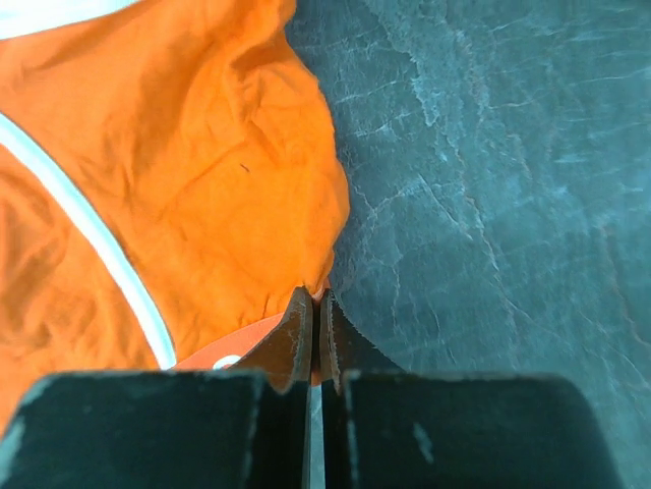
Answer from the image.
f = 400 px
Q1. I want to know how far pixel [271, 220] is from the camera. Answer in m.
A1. 0.162 metres

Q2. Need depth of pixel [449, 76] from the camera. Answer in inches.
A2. 6.3 inches

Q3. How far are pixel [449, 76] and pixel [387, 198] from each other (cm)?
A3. 5.4 centimetres

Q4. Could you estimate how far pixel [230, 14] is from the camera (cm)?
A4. 14.1 centimetres

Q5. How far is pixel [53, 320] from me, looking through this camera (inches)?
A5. 6.6 inches

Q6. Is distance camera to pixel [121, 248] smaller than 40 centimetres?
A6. Yes

